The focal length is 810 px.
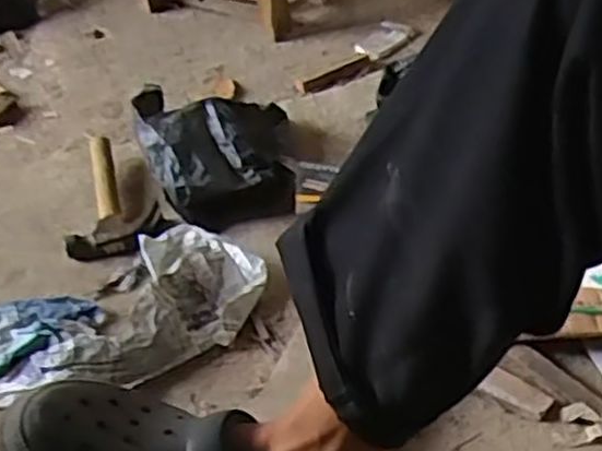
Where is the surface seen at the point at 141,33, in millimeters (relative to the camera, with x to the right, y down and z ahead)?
(-281, -338, 1515)

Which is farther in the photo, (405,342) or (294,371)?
(294,371)

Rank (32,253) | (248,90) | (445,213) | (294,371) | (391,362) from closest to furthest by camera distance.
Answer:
1. (445,213)
2. (391,362)
3. (294,371)
4. (32,253)
5. (248,90)

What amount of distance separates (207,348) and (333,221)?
44.2 centimetres

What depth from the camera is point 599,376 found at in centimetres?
81.0

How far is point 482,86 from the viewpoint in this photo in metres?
0.398

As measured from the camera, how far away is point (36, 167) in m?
1.228

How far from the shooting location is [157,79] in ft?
4.646

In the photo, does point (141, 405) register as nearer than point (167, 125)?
Yes

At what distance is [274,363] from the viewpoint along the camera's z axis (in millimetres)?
887

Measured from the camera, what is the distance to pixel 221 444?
21.84 inches

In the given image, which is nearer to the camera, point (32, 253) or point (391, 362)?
point (391, 362)

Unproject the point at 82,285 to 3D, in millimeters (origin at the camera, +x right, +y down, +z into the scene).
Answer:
(-270, 77, 1022)

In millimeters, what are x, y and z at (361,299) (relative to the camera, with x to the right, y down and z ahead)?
(36, 44, 476)

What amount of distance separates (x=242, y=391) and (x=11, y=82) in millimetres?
836

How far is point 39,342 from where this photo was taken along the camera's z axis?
2.919 ft

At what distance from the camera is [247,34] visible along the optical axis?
148.2cm

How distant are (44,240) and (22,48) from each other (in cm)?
57.1

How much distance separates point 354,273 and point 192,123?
62.1 cm

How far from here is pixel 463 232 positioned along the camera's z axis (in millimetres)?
418

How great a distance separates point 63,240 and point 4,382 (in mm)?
219

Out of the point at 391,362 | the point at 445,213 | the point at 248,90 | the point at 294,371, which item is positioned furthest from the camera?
the point at 248,90

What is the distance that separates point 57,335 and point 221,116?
1.190ft
